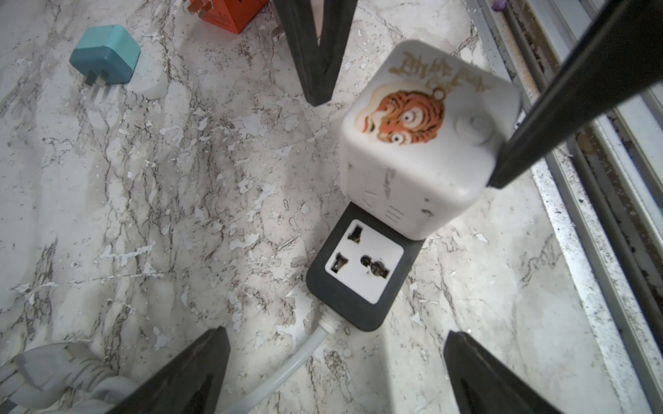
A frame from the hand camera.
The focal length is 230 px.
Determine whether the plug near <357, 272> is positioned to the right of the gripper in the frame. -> Yes.
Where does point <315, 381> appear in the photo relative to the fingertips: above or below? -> Below.
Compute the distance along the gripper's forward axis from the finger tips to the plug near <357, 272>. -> Approx. 4.0 cm.
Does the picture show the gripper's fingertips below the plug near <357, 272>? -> Yes.
